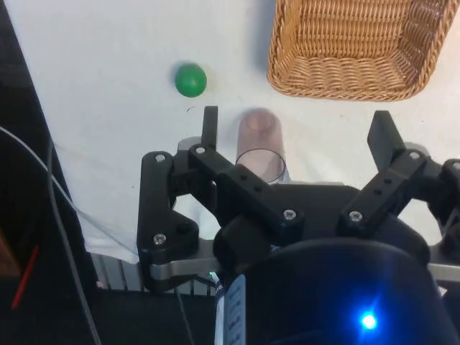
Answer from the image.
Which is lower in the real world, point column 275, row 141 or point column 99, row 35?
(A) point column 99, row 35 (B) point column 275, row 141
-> A
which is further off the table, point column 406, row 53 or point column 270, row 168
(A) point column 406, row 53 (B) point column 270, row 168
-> B
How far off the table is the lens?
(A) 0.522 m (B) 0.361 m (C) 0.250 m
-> A
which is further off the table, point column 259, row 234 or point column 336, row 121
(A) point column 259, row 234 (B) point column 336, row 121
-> A
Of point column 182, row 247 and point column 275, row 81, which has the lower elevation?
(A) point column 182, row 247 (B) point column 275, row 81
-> B
